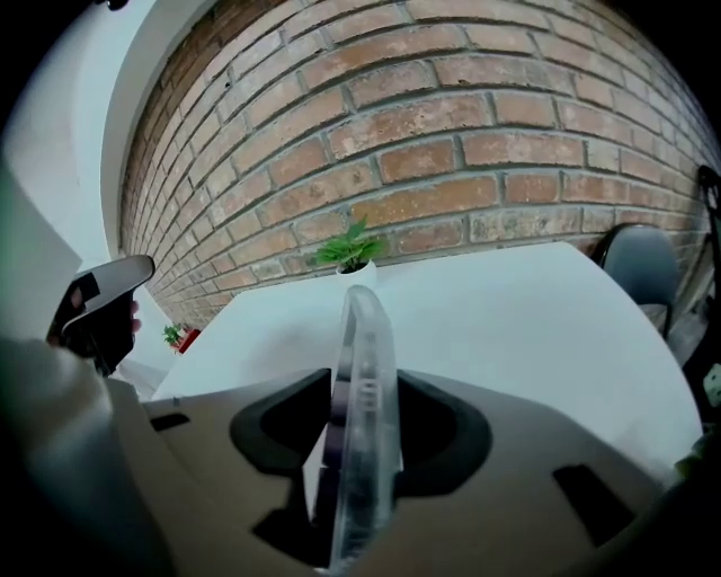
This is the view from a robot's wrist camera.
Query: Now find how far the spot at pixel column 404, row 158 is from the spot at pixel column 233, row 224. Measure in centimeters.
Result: 37.3 centimeters
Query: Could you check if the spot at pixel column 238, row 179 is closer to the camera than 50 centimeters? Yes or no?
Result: yes
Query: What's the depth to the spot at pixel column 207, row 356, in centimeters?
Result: 25.1 centimeters
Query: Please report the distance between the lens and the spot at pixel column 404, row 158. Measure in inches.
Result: 7.8 inches
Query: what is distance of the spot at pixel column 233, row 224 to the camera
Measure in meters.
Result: 0.323 meters
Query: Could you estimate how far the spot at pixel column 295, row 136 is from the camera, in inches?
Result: 8.0 inches
